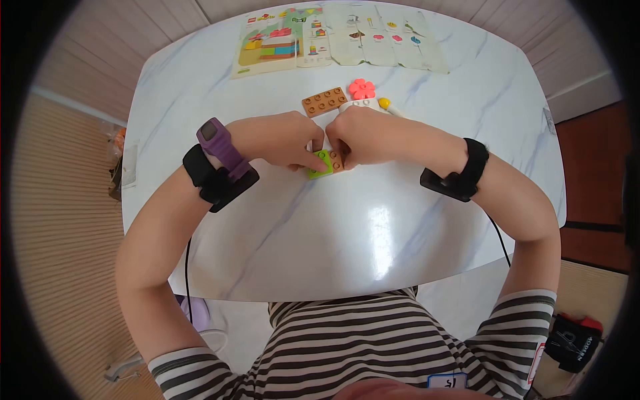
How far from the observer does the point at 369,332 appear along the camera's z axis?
207mm

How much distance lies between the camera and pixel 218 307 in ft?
3.34

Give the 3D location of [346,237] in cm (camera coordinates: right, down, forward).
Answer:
(3.3, 5.2, 28.7)

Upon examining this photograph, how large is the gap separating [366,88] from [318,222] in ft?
0.70

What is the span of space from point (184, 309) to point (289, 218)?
106.9 centimetres

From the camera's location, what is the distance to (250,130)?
173 mm

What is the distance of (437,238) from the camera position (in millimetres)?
286

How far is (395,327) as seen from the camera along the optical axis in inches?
8.06

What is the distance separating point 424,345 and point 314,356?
125mm

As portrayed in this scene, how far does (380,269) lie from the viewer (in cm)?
28.4

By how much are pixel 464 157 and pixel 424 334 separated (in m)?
0.20

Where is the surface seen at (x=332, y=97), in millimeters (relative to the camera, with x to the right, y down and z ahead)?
(13, -155, 279)

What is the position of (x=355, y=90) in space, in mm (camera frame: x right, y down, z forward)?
(48, -167, 275)

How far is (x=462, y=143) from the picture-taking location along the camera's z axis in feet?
0.51

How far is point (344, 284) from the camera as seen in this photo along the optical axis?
0.28 metres

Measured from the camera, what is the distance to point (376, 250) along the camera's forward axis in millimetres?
285
